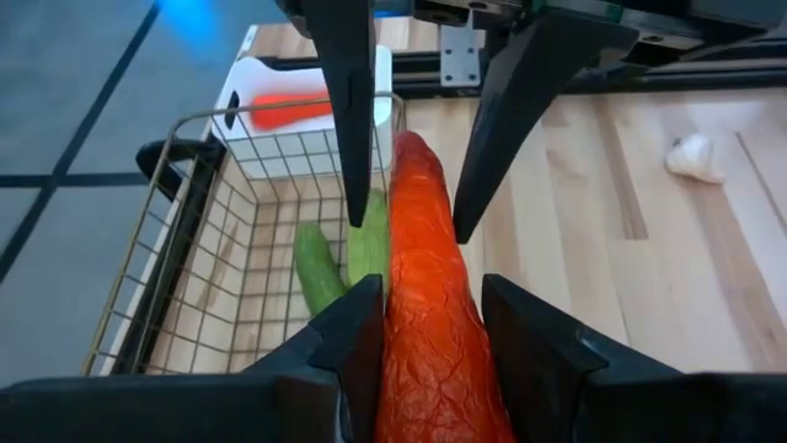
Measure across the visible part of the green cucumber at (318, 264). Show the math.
Actual size ≈ 3.4 cm
Edges: (298, 273), (332, 259)
Size in pixels = √((332 - 298)² + (273 - 259)²) = 37 px
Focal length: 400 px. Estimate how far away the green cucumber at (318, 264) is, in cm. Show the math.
Distance = focal length × actual size / size in pixels = 400 × 3.4 / 37 = 36.8 cm
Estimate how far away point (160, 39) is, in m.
2.239
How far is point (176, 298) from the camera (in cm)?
41.6
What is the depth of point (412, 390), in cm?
8.1
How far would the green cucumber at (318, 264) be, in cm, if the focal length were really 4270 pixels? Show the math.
Distance = focal length × actual size / size in pixels = 4270 × 3.4 / 37 = 392.4 cm
